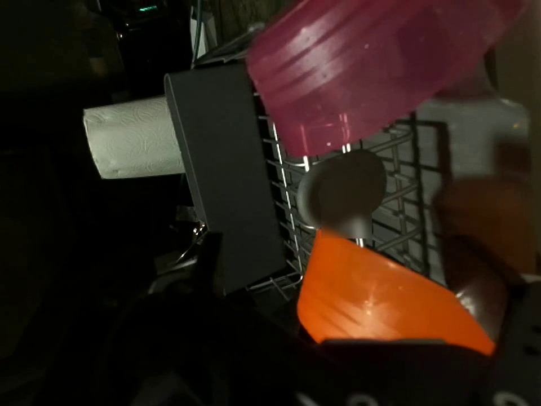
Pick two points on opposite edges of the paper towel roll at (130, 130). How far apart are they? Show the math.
True size ≈ 13.1 cm
Edge pixels: (126, 103), (139, 177)
Apparent size = √((139 - 126)² + (177 - 103)²) = 75 px
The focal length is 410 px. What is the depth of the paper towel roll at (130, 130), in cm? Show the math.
Depth = focal length × true size / apparent size = 410 × 13.1 / 75 = 71.6 cm
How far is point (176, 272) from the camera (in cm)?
90.2
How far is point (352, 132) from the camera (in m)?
0.155
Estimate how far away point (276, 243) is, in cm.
61.9
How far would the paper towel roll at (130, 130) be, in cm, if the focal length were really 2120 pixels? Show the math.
Depth = focal length × true size / apparent size = 2120 × 13.1 / 75 = 370.3 cm
